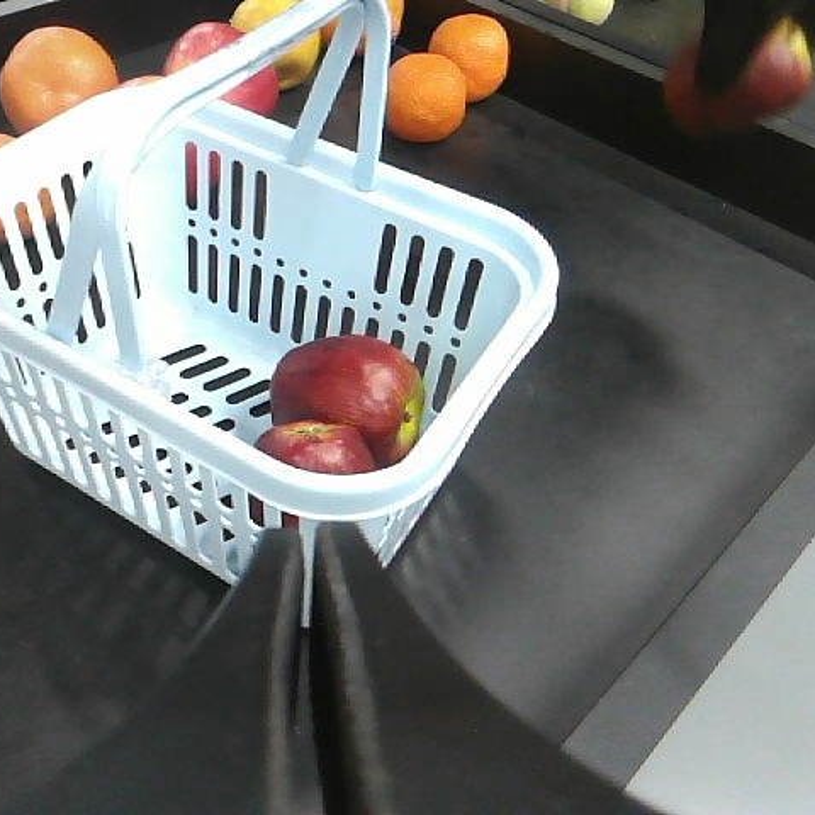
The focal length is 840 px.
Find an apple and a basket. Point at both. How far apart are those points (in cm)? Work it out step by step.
Apple: at (355, 381), depth ≈ 42.7 cm
Basket: at (87, 241), depth ≈ 28.9 cm
Offset in the image plane ≈ 11.2 cm
Depth offset = 42.7 - 28.9 = 13.8 cm
Distance = √(offset in the image plane² + depth offset²) = √(11.2² + 13.8²) = 17.8 cm
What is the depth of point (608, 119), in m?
0.738
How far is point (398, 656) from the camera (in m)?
0.082
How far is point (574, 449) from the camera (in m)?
0.501
